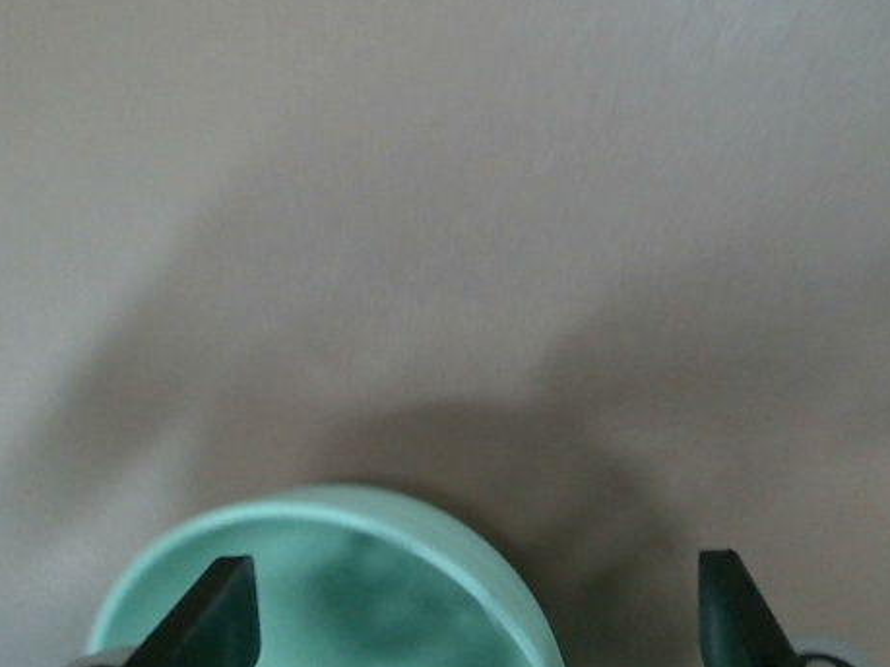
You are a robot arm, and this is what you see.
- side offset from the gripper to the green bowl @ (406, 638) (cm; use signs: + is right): -2.7
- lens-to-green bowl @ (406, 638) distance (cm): 23.3
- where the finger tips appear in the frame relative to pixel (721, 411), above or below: below
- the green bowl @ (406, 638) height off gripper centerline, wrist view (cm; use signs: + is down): +5.7
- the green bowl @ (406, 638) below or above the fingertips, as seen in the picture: below
